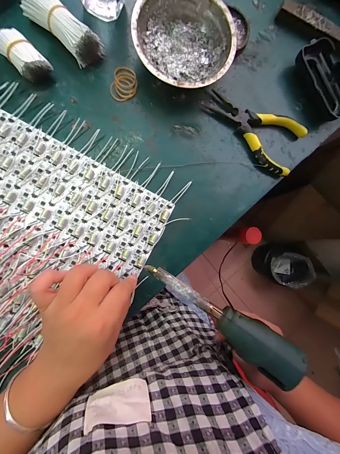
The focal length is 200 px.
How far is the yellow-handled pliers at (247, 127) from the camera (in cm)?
29.3
